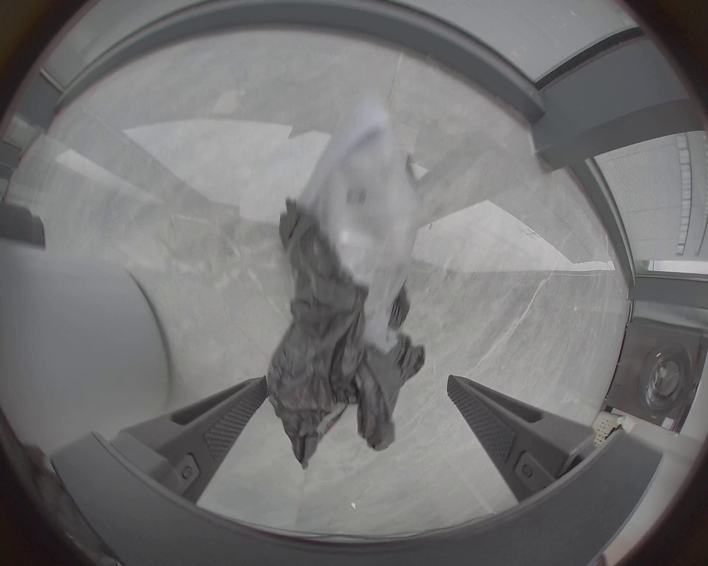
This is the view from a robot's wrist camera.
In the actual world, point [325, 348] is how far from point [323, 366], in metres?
0.009 metres

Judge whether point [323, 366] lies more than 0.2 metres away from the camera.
no

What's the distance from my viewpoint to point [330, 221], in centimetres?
8.0 centimetres

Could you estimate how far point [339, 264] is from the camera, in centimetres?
8.3 centimetres

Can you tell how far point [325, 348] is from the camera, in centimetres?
8.9 centimetres

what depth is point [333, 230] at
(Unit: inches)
3.1 inches

